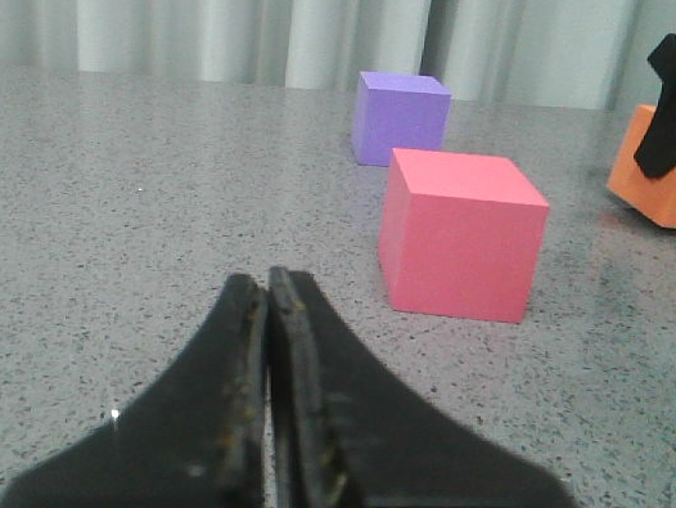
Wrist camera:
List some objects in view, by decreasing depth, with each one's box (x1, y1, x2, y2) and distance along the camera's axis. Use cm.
purple cube: [351, 72, 451, 166]; 46.6 cm
pink cube: [378, 148, 549, 323]; 27.9 cm

